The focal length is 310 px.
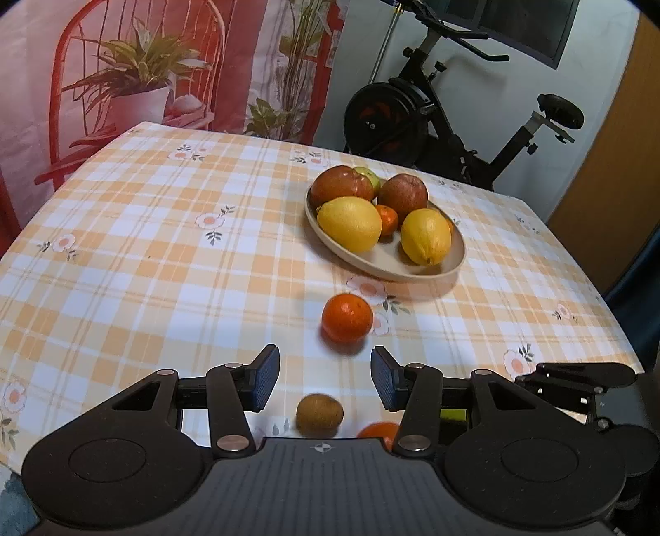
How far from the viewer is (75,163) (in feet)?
1.383

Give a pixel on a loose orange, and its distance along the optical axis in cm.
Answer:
(347,318), 22.1 cm

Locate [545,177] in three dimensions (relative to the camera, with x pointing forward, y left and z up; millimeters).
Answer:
(1135, -1069, 493)

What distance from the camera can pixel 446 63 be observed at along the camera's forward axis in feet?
3.973

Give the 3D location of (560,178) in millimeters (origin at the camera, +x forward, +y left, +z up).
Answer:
(1082, -1127, 481)

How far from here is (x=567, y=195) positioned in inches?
27.45

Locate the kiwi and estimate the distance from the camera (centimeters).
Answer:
[320,414], 17.1 centimeters

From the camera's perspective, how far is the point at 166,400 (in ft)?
0.247

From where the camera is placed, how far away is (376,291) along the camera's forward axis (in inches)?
11.50

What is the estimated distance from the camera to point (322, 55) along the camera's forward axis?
830 mm

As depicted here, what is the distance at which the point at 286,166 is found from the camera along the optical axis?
43.4cm

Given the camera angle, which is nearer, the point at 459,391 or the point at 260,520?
the point at 260,520

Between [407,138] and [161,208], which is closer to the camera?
[161,208]

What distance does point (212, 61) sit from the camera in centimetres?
54.8

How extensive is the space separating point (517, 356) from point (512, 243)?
251mm

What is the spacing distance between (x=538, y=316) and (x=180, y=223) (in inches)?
17.28

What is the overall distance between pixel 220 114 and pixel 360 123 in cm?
93.4

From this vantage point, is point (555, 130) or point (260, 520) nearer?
point (260, 520)

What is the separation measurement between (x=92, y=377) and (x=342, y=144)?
5.819 ft
